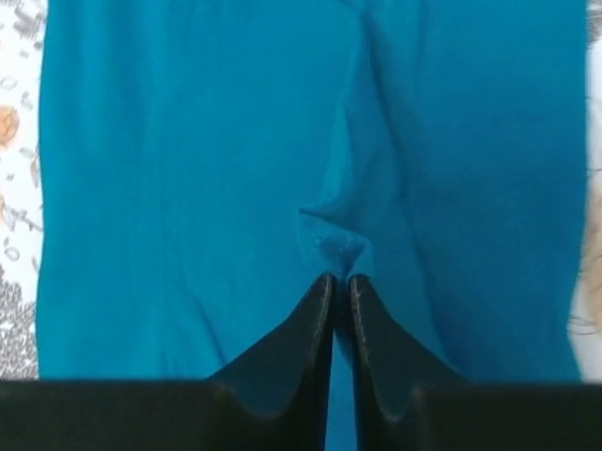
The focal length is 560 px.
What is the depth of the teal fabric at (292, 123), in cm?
21.6
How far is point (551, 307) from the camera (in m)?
0.179
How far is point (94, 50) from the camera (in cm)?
22.6
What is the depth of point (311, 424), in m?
0.082
